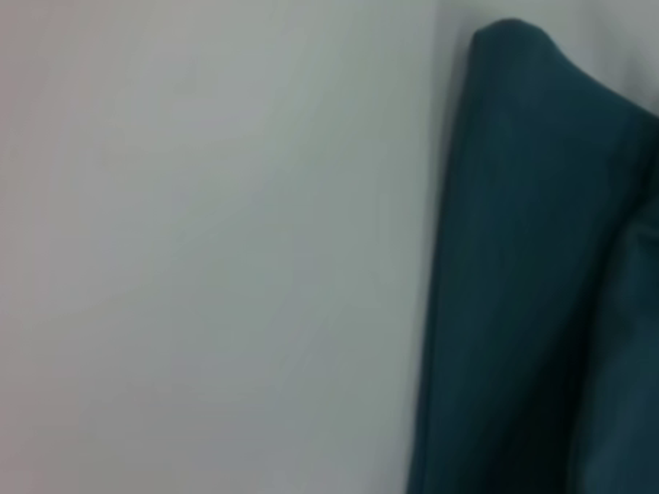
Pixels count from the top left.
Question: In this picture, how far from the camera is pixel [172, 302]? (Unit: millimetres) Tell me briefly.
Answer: Roughly 174 millimetres from the viewpoint.

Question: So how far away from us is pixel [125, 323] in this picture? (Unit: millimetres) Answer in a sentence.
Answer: That's 167 millimetres.

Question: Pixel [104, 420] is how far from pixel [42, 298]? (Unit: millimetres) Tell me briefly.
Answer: approx 25 millimetres

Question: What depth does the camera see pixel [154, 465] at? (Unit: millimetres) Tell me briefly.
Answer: Close to 165 millimetres.

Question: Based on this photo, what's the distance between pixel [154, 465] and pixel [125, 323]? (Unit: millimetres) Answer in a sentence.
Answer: They're about 27 millimetres apart.

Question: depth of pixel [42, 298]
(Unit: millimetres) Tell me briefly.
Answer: 160 millimetres.

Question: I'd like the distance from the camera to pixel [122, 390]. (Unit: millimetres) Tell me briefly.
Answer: Roughly 165 millimetres.

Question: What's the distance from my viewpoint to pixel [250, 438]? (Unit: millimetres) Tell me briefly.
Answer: 177 millimetres from the camera.

